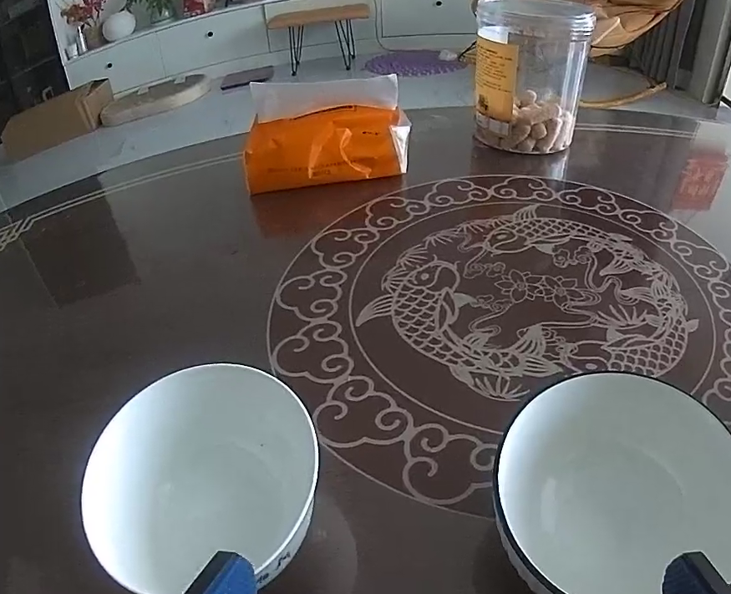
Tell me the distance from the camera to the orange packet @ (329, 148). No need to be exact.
roughly 449 mm
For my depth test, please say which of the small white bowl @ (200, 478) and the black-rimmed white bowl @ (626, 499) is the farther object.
the small white bowl
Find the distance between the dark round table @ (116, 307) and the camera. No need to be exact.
roughly 378 mm
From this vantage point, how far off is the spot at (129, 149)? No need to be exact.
roughly 2084 mm
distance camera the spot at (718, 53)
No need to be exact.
roughly 1864 mm
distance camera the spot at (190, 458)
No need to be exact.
roughly 233 mm
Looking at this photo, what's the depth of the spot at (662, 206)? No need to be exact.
roughly 415 mm
